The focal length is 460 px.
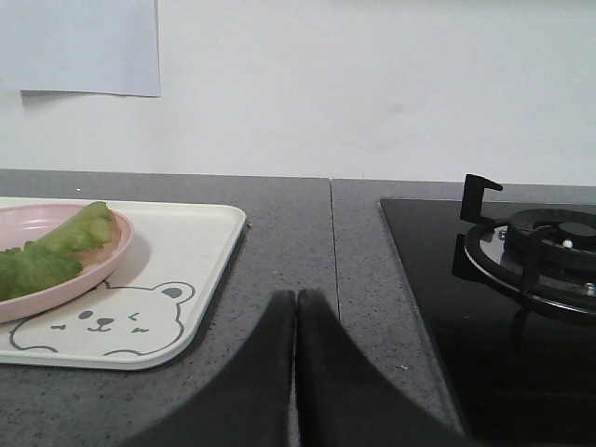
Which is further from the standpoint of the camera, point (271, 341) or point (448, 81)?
point (448, 81)

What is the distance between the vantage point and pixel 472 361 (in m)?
0.290

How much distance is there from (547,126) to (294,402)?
0.661 meters

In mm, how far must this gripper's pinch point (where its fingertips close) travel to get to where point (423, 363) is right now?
206

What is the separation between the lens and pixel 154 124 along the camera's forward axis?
26.20 inches

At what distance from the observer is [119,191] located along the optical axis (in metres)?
0.608

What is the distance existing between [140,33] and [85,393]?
499 millimetres

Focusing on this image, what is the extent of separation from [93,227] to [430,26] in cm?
47.7

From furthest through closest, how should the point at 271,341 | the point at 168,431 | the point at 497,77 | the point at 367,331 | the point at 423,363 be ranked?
the point at 497,77 > the point at 367,331 > the point at 423,363 > the point at 271,341 > the point at 168,431

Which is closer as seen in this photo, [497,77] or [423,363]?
[423,363]

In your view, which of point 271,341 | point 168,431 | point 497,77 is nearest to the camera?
point 168,431

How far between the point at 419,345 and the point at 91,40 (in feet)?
1.866

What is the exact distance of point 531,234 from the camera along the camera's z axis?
0.376 m

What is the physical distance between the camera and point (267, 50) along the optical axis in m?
0.626

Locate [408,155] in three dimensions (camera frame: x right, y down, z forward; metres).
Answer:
(0.160, -0.075, 0.666)

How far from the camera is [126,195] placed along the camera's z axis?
59.3 cm

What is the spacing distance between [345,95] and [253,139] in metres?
0.144

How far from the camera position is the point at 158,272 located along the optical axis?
0.397m

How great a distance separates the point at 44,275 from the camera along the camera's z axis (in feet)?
1.155

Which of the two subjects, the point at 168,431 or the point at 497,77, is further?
the point at 497,77

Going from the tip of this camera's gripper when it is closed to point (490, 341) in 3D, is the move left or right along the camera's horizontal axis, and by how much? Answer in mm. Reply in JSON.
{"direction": "right", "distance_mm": 129}

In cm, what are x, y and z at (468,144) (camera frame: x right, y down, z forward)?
(24.2, -8.9, 65.7)

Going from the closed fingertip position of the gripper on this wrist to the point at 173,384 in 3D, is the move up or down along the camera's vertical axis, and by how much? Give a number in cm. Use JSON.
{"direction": "down", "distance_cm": 7.5}

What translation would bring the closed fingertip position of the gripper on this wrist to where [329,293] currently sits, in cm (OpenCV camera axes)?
(2.6, 4.0, 25.4)

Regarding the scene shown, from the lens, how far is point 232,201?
577 mm

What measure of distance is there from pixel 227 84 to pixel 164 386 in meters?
0.462

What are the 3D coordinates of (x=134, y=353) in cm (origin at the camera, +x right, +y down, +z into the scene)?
(-10.4, 9.3, 29.7)
